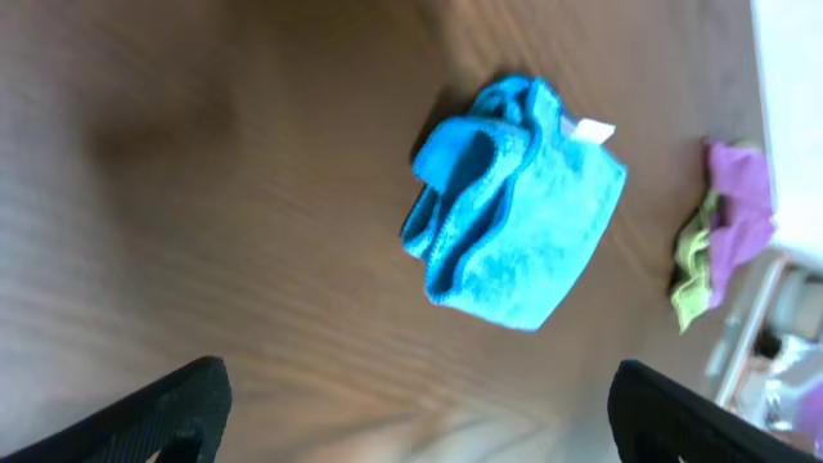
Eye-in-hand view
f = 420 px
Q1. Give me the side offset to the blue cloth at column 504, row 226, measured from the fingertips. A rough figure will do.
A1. right 5 cm

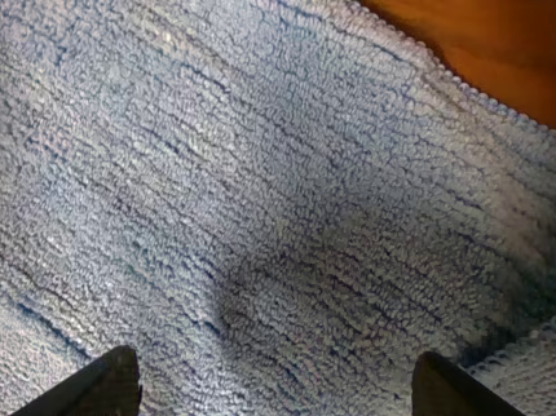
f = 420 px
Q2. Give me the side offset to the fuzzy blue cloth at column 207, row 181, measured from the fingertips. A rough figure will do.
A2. left 2 cm

